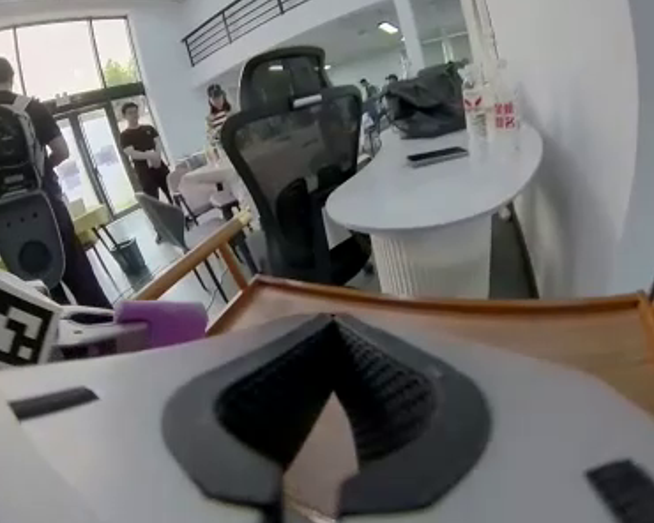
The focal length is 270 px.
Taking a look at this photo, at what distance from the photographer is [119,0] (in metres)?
2.58

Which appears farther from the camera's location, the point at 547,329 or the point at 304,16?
the point at 304,16

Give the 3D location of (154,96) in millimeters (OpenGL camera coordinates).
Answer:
(-3316, 2862, -3848)

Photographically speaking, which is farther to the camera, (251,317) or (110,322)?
(251,317)

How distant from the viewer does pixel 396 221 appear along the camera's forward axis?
41.3cm

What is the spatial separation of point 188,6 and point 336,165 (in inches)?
231.60

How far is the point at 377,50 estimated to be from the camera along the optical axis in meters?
3.65

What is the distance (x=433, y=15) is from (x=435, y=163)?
160.44 inches

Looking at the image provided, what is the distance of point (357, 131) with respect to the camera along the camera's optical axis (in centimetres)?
82.0

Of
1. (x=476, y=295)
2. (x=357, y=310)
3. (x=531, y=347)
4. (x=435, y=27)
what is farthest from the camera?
(x=435, y=27)

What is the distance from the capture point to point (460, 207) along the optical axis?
0.39 m

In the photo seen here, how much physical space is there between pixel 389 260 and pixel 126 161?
555.1 cm

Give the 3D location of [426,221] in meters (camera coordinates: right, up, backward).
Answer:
(0.151, 0.055, -0.386)

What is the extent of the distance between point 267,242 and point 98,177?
5.01 metres

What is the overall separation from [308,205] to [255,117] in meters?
0.33

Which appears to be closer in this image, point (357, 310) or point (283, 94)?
point (357, 310)

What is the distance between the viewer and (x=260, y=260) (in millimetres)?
992

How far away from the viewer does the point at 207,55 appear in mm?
3863

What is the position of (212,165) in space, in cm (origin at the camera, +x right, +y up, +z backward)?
(-80.8, 63.7, -169.9)

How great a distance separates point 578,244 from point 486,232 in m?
0.28

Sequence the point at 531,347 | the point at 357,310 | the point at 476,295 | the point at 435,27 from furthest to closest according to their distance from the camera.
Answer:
the point at 435,27, the point at 476,295, the point at 357,310, the point at 531,347

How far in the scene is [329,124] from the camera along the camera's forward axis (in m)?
0.75

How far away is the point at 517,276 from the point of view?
1.18 metres
